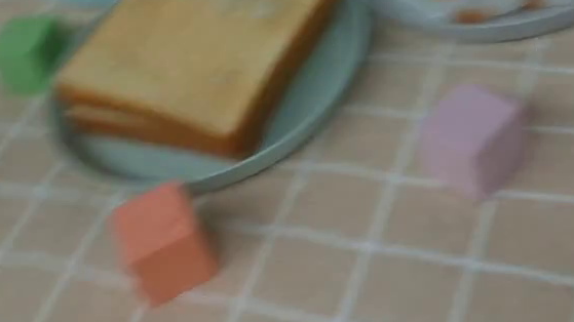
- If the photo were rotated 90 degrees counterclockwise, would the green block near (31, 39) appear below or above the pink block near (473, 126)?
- below
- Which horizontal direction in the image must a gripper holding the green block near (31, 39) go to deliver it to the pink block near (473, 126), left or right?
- right
